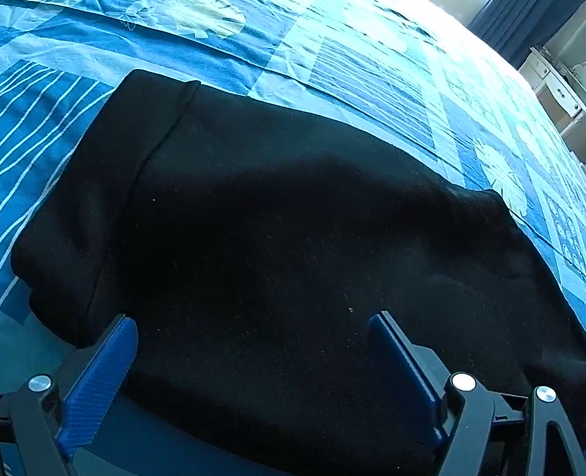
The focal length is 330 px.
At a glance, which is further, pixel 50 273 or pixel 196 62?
pixel 196 62

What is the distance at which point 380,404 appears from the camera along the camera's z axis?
125 mm

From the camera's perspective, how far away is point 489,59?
90.9cm

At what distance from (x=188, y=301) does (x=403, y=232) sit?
123mm

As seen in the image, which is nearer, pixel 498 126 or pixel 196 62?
pixel 196 62

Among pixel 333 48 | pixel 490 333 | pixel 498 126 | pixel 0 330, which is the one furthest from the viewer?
pixel 498 126

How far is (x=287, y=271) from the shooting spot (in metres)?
0.137

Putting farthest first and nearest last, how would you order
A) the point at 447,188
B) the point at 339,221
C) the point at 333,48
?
the point at 333,48, the point at 447,188, the point at 339,221

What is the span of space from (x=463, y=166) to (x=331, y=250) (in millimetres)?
248

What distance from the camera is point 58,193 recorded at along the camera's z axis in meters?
0.108

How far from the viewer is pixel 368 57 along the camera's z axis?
14.20 inches

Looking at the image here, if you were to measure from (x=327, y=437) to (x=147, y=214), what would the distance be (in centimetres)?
11.4

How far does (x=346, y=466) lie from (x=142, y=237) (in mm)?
126

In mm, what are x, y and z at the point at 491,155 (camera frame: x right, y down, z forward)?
(279, -110, 380)

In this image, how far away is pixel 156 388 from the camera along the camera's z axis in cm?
10.1

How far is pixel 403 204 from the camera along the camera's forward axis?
183 mm

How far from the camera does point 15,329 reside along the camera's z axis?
0.096 metres

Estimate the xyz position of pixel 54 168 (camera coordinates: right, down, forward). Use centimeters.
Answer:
(-12.6, -3.7, 13.7)

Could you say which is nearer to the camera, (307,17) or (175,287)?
(175,287)

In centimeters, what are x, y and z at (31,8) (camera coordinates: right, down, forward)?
(-26.2, -24.1, 18.7)

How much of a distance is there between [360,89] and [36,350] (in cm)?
33.4

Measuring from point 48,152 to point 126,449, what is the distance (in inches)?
6.27

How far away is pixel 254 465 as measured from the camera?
0.115 metres
